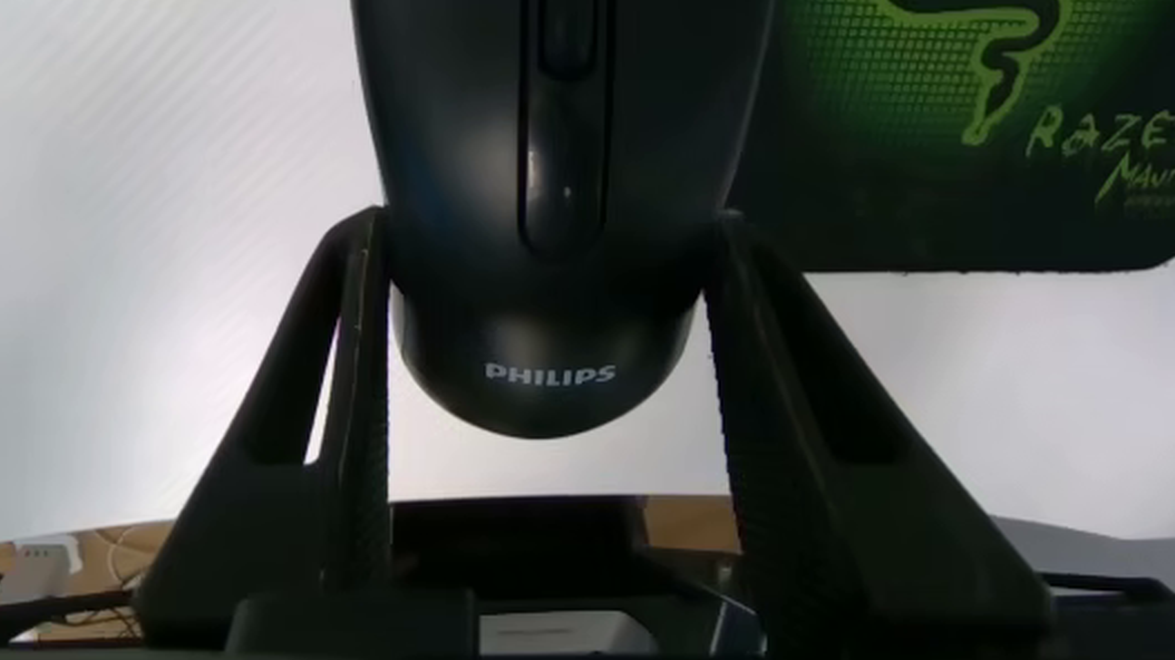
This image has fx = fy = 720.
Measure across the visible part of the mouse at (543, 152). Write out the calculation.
Actual size ≈ 5.2 cm
Endpoints: (375, 152), (739, 152)
Apparent size = 739 - 375 = 364 px
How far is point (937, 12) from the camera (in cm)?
24.0
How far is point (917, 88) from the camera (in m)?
0.25
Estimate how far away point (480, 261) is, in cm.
10.4
